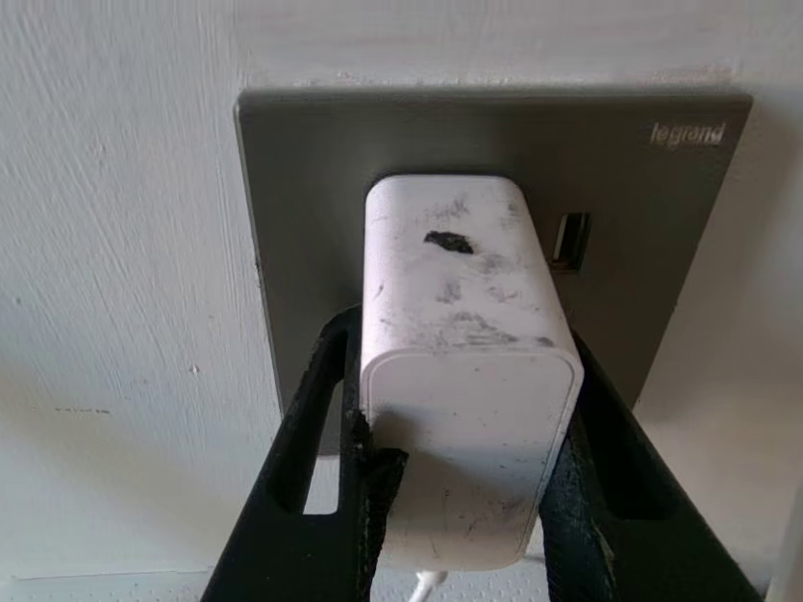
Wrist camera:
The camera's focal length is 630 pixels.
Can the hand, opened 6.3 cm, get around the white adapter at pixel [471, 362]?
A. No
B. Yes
B

